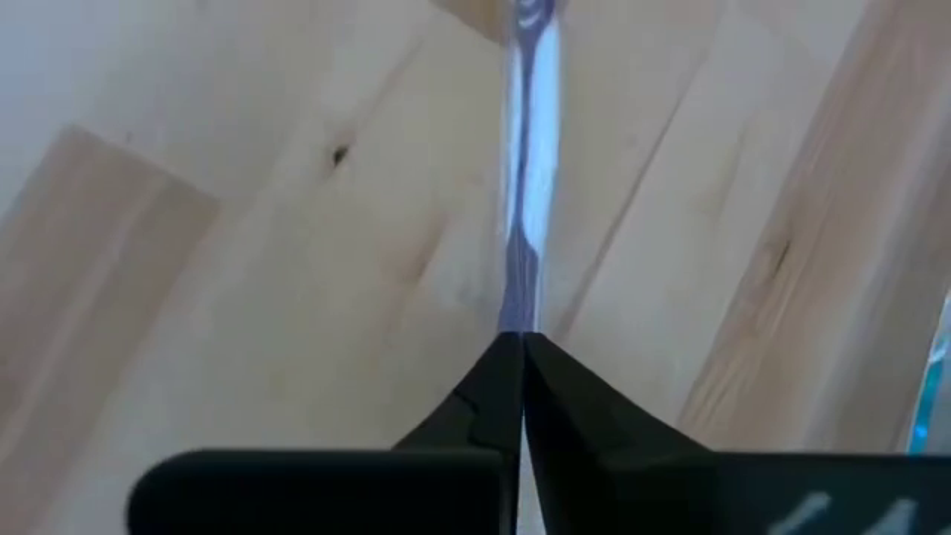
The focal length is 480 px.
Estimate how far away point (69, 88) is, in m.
0.11
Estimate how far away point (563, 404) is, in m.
0.07
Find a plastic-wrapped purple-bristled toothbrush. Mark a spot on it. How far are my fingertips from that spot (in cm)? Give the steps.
Where the fingertips would meet: pixel (521, 351), depth ≈ 10.9 cm
Plastic-wrapped purple-bristled toothbrush: pixel (532, 125), depth ≈ 13.5 cm
Ahead = object depth - fingertip depth = 13.5 - 10.9 = 2.6 cm
Right of the fingertips ≈ 0.6 cm
Down from the fingertips ≈ -5.9 cm
Straight-line distance = √(ahead² + right² + down²) = √(2.6² + 0.6² + (-5.9)²) = 6.5 cm
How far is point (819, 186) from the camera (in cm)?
15.4
